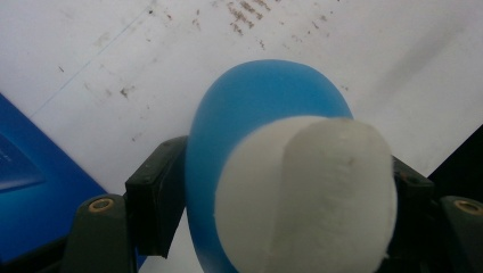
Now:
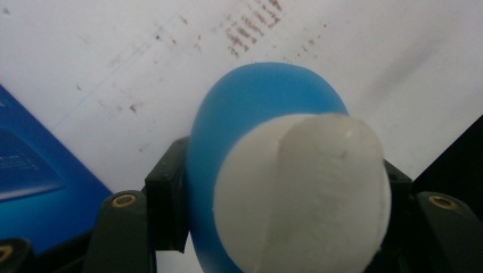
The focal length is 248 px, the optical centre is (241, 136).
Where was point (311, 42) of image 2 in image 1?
[323, 19]
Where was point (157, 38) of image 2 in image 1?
[150, 12]
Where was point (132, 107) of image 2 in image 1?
[123, 91]
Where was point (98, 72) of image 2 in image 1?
[83, 51]
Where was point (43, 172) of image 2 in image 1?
[18, 164]
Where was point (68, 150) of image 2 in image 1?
[51, 140]
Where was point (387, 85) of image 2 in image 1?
[406, 67]
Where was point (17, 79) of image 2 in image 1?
out of view
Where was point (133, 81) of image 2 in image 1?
[124, 62]
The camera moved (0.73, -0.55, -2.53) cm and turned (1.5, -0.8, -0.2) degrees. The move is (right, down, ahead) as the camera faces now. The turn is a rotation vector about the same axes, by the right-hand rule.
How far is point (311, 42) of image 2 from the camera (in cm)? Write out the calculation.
Match in image 1: (323, 19)
Lens distortion: small
With the camera's turn undone = (323, 19) rotated by (-1.5, 0.8, 0.2) degrees = (326, 27)
Shift in x = 326 - 311 = 15 px
Pixels from centre = 326 - 241 = 85 px
Depth = (focal length × move right - pixels from centre × move ahead) / shift = (248 × 0.73 - 85 × (-2.53)) / 15 = (181.04 - (-215.05)) / 15 = 396.09 / 15 = 26.4 cm
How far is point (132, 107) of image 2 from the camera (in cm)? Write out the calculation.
Match in image 1: (123, 91)
Lens distortion: small
With the camera's turn undone = (123, 91) rotated by (-1.5, 0.8, 0.2) degrees = (128, 98)
Shift in y = 98 - 107 = -9 px, too small to triangulate
Depth ≈ 24.8 cm
